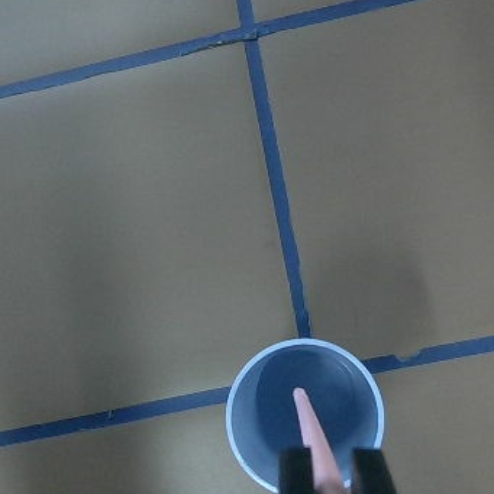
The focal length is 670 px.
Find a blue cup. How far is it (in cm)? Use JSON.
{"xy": [341, 386], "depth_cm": 40.5}
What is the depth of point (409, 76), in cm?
44.9
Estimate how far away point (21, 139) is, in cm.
47.5
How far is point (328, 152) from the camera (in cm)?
45.1
